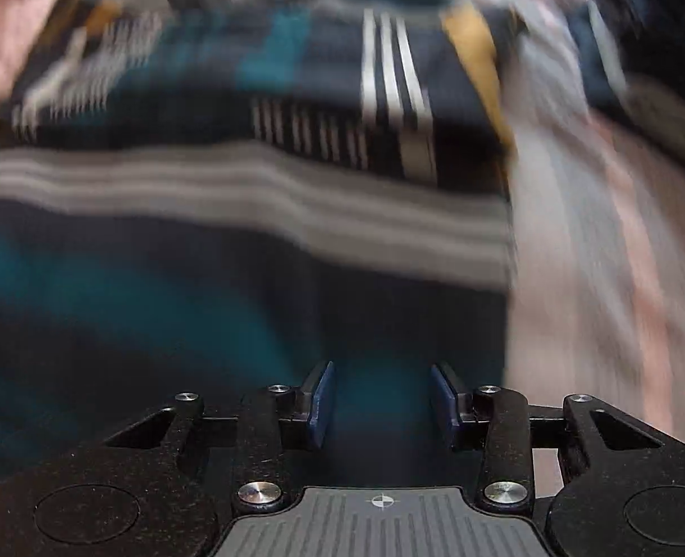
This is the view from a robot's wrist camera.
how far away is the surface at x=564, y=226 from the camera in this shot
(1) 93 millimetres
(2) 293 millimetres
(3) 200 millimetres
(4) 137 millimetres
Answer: 3
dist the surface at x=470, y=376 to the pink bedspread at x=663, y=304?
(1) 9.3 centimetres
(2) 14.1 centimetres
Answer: 2
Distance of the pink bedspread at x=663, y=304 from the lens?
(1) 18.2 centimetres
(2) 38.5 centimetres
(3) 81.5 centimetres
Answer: 1
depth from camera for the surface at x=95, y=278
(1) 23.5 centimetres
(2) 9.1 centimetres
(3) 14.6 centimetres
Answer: 3
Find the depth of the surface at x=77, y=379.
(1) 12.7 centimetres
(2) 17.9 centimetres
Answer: 1
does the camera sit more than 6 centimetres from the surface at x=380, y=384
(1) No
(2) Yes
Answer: 2
